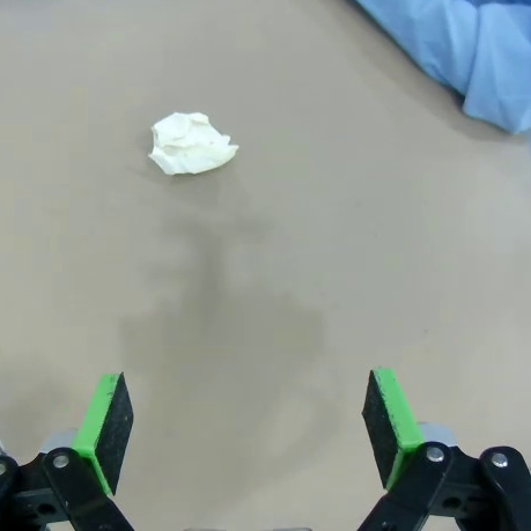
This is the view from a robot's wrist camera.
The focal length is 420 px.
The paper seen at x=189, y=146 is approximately 6 centimeters in width.
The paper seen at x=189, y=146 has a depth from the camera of 32 centimeters.
